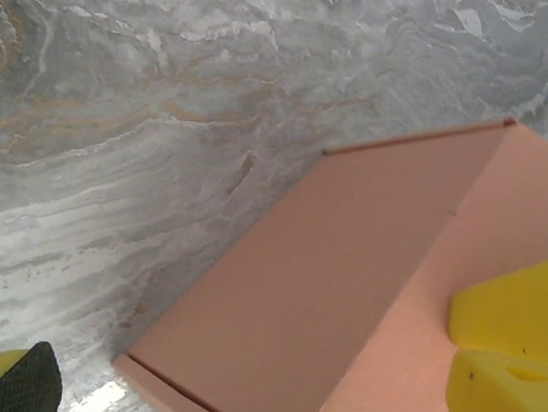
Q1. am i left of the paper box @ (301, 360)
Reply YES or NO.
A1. YES.

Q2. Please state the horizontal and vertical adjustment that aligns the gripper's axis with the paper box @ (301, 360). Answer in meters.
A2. 0.015 right, 0.028 down

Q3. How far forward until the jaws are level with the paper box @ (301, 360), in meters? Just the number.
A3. 0.033

